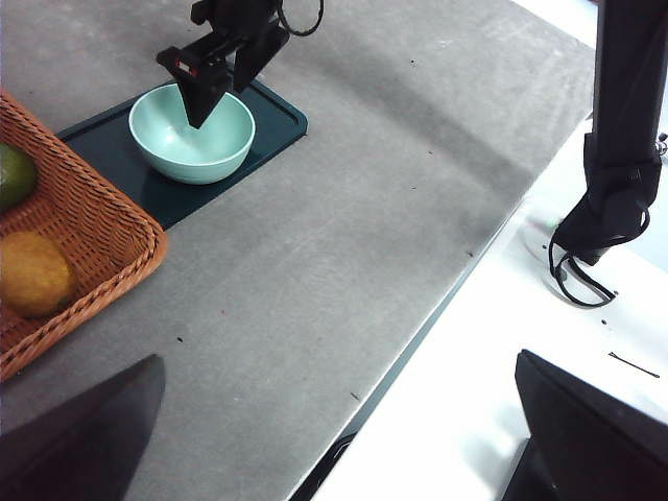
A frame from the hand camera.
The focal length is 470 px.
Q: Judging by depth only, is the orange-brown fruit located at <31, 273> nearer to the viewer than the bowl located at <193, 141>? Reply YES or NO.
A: YES
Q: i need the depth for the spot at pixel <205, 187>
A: 50.7 cm
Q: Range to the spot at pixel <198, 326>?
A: 41.8 cm
